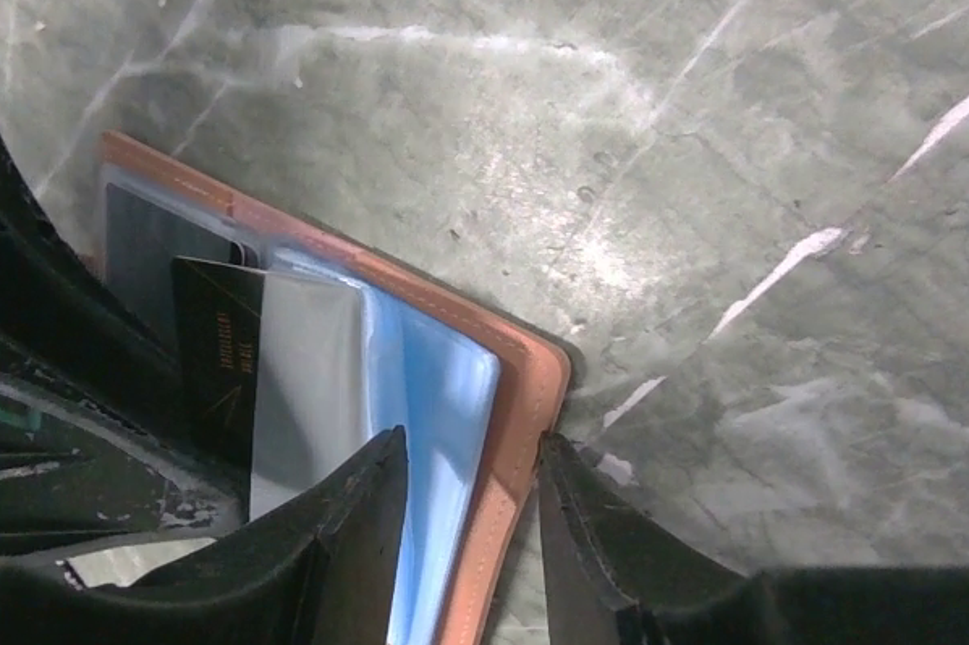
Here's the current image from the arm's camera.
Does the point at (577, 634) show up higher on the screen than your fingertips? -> No.
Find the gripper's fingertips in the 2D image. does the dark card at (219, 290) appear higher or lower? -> The dark card at (219, 290) is higher in the 2D image.
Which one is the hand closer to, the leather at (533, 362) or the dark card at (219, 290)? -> The nearer one: the leather.
